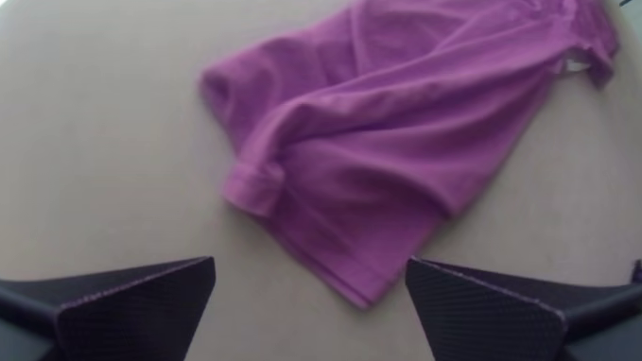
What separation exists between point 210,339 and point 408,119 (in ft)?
0.644

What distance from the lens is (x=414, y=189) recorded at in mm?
202

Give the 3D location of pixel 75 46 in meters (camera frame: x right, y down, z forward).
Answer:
(-0.196, -0.109, 0.190)

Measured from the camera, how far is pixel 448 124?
21.8 cm

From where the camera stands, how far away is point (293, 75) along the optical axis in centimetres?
20.5

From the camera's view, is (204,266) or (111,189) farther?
(111,189)

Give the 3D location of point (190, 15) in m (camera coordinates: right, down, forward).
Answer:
(-0.100, -0.129, 0.215)

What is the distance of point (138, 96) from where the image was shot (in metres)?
0.198

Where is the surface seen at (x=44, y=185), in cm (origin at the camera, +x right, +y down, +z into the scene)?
(-19.8, 0.3, 17.3)

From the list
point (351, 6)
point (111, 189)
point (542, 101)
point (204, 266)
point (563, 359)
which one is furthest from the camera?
point (542, 101)

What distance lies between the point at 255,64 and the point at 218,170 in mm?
73

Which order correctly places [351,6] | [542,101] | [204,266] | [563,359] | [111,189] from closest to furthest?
[563,359]
[204,266]
[111,189]
[351,6]
[542,101]

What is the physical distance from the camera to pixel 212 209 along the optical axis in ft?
0.653

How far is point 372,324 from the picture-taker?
208 millimetres

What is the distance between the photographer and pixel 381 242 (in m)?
0.205

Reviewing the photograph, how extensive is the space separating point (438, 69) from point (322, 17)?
0.100 m

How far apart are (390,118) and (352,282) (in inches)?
4.26

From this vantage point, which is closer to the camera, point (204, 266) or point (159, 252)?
point (204, 266)

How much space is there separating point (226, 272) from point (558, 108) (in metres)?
0.369

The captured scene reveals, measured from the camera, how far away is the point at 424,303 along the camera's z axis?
9.6 cm

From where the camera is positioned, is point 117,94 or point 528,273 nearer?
point 117,94

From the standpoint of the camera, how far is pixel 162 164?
196mm
